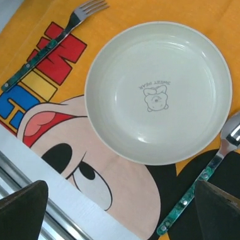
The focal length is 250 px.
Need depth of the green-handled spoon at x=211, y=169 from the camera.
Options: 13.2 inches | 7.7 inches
13.2 inches

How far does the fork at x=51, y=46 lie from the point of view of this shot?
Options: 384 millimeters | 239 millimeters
384 millimeters

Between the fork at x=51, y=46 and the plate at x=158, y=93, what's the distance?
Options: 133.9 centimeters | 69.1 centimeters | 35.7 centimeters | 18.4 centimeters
18.4 centimeters

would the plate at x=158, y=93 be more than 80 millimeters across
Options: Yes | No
Yes

